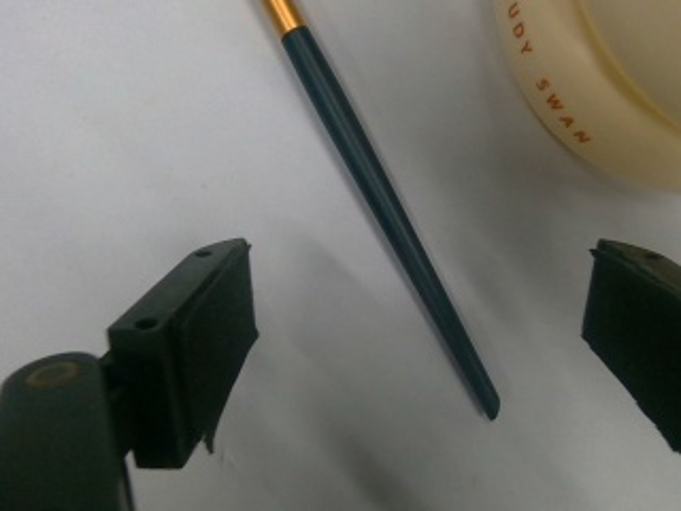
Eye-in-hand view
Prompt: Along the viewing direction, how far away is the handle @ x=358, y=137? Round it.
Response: 0.11m

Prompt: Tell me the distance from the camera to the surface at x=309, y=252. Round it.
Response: 0.12m

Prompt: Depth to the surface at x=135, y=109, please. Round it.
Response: 0.12m

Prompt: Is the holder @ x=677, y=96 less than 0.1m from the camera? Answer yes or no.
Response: yes

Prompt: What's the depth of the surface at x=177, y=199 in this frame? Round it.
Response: 0.12m

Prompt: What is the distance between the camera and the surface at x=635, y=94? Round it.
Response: 0.08m

